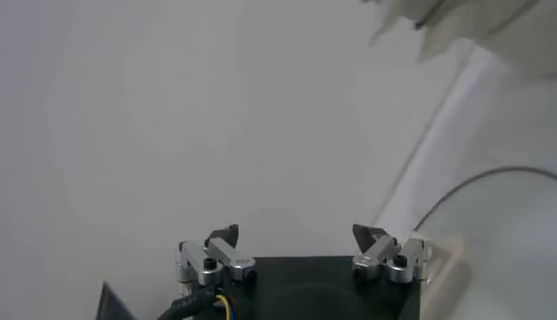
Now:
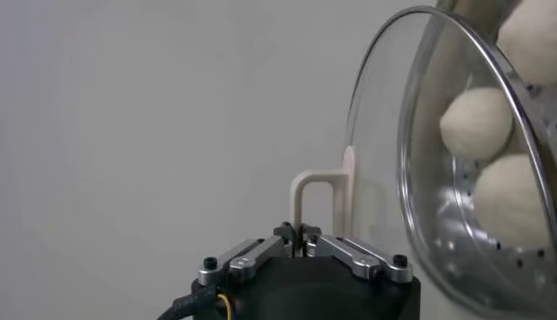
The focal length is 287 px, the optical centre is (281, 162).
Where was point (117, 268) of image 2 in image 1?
[131, 34]
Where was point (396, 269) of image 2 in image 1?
on the gripper
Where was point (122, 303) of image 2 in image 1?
[127, 65]
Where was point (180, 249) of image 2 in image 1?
[186, 34]
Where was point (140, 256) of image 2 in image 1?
[152, 30]
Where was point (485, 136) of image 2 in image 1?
out of view
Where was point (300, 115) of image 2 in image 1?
out of view
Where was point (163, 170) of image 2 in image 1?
out of view
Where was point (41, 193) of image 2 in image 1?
out of view
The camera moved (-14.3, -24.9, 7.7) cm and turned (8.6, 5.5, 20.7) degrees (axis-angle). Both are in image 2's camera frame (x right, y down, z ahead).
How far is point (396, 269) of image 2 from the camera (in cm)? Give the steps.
Match in image 1: it moves with the camera, so can't triangulate
Depth: about 15.3 cm
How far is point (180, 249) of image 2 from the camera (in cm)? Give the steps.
Match in image 1: (186, 34)
Lens distortion: small
Without the rotation = (186, 34) rotated by (-8.6, -5.5, -20.7) degrees = (128, 123)
Shift in y = 123 - 249 = -126 px
Pixels from centre = 123 - 162 = -39 px
Depth = (focal length * move down - pixels from centre * move ahead) / shift = (287 * (-24.9) - (-39) * 7.7) / (-126) = (-7146.3 - (-300.3)) / (-126) = -6846 / (-126) = 54.3 cm
